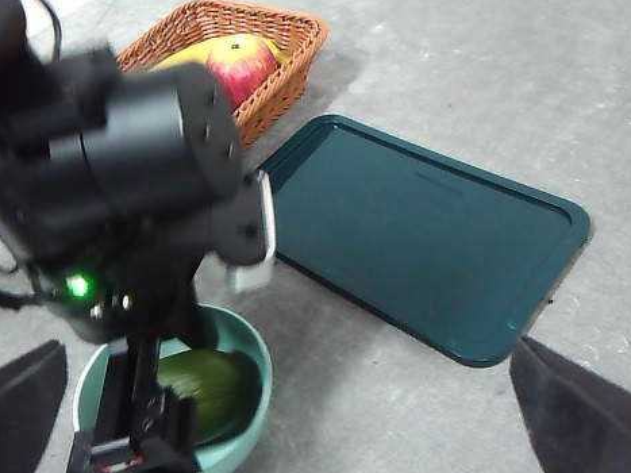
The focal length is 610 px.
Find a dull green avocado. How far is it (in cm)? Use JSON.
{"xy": [208, 388], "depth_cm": 35.7}
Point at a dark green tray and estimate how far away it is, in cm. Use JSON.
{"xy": [427, 234], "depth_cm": 47.6}
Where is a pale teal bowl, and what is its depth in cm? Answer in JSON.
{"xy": [258, 400], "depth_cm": 38.0}
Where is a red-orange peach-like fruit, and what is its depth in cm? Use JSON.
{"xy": [239, 66], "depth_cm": 56.9}
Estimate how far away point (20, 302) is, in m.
0.350
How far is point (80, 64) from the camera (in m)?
0.235
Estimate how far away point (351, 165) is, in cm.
54.6
